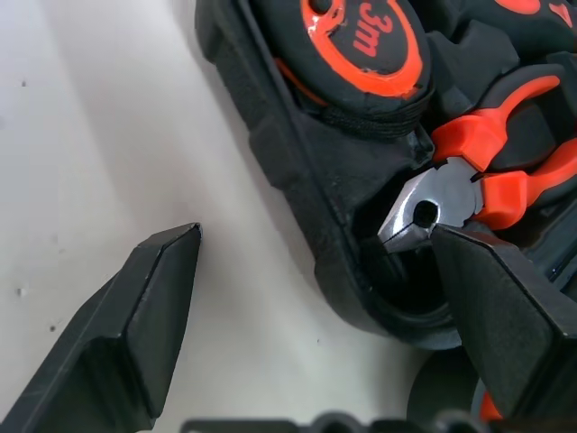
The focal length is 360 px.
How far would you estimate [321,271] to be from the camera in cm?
10.4

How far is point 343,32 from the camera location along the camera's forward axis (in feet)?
0.337

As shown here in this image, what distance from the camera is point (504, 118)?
0.131m

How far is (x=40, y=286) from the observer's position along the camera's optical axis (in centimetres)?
8.4

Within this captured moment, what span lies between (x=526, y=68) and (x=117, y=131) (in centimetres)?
15.6

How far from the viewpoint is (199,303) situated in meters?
0.098

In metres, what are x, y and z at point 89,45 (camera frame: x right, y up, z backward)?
(-0.058, 0.050, -0.102)

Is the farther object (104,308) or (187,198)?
(187,198)

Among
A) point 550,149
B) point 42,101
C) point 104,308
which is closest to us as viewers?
point 104,308

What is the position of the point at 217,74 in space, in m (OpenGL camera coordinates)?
(-0.023, 0.047, -0.116)

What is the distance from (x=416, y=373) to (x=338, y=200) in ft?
0.247

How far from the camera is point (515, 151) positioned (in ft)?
0.450

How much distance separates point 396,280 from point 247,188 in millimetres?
52

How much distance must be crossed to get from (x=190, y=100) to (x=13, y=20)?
0.049 meters

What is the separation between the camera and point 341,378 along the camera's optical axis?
0.371ft

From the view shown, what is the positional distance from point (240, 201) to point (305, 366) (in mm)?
54

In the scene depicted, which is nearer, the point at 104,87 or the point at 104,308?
the point at 104,308

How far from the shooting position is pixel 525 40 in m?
0.152

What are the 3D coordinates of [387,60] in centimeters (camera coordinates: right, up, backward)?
(3.0, 4.8, -10.8)

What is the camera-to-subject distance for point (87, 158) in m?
0.095

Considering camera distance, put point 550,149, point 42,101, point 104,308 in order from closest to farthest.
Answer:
point 104,308 < point 42,101 < point 550,149

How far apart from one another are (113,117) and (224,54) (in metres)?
0.036

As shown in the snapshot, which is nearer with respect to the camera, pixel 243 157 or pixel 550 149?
pixel 243 157
